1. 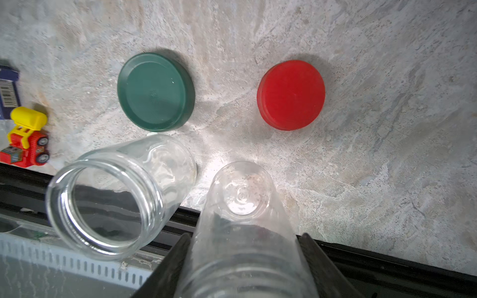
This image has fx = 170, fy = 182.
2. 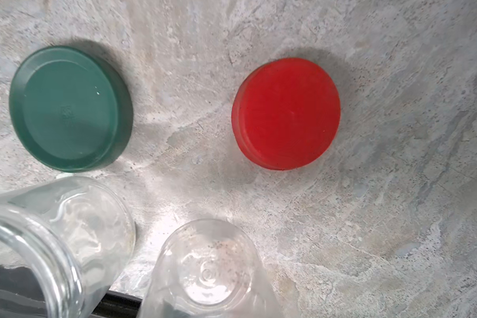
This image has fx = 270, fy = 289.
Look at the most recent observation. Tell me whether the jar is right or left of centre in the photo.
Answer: left
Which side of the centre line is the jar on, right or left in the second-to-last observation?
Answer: left
